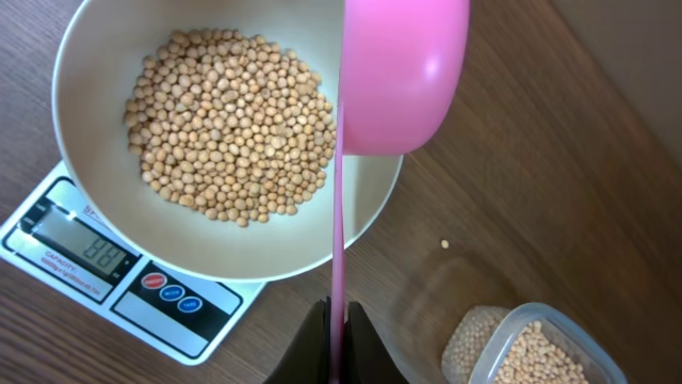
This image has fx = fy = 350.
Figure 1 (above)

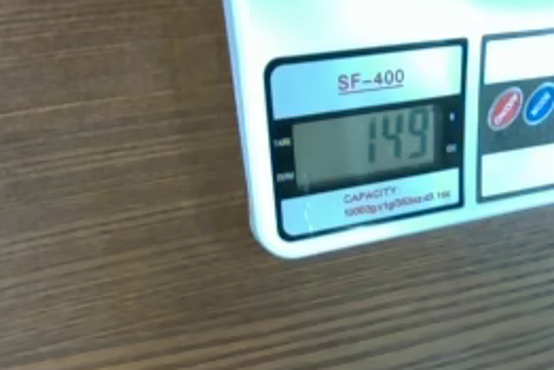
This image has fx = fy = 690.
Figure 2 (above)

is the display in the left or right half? right
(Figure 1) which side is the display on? left
